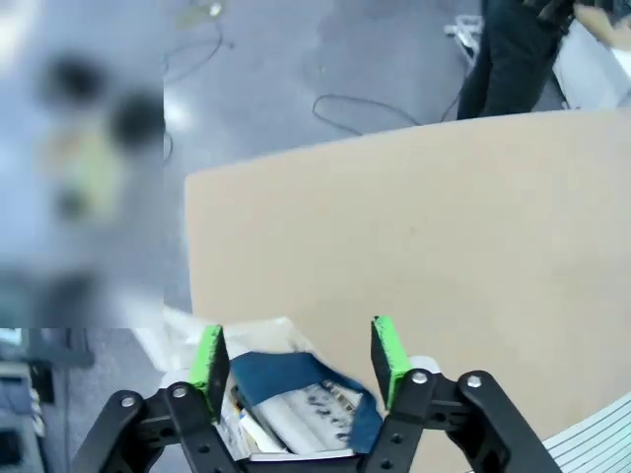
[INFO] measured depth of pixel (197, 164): 174.8 cm
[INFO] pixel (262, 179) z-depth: 62.1 cm
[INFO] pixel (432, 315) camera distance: 52.8 cm
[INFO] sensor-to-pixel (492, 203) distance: 56.8 cm
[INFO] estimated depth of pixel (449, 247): 55.5 cm
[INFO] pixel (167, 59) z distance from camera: 204.1 cm
